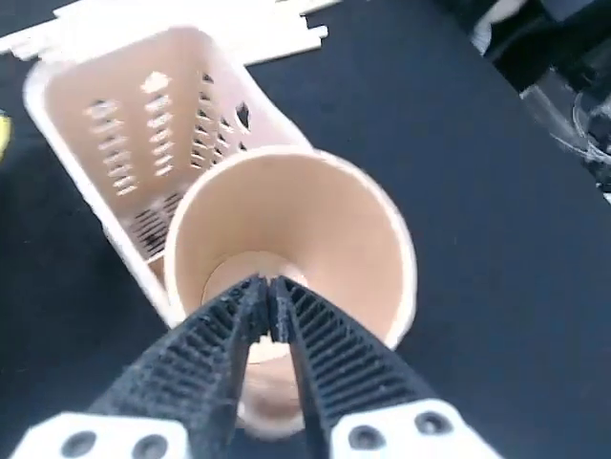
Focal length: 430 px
the basket at 123,116 z distance from camera: 224 millimetres
camera proximity pixel 429,419 vs pixel 498,277: Pixel 429,419
pixel 549,443 depth (from camera): 336 millimetres
distance from camera to pixel 385,94: 388 millimetres
distance camera to pixel 589,264: 400 millimetres
range to pixel 263,33: 373 millimetres
